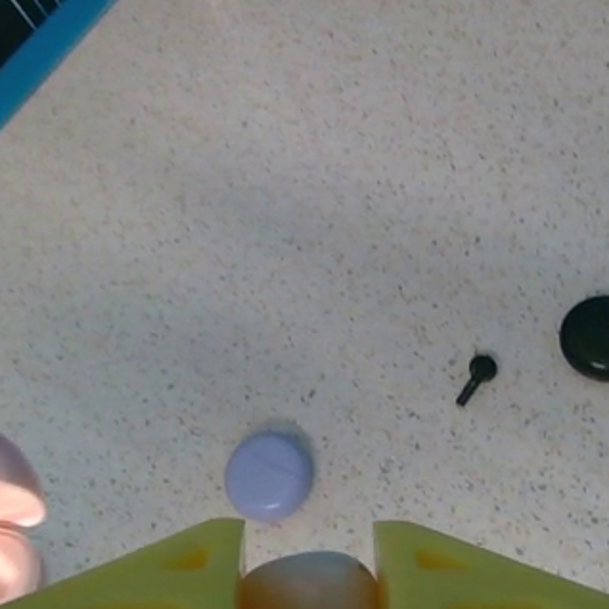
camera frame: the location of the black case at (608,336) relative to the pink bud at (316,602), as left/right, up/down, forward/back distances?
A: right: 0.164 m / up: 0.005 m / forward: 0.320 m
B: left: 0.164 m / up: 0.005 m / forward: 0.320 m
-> A
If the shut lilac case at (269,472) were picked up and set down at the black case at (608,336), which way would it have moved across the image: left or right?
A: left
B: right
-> B
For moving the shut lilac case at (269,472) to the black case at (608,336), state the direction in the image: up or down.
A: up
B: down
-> A
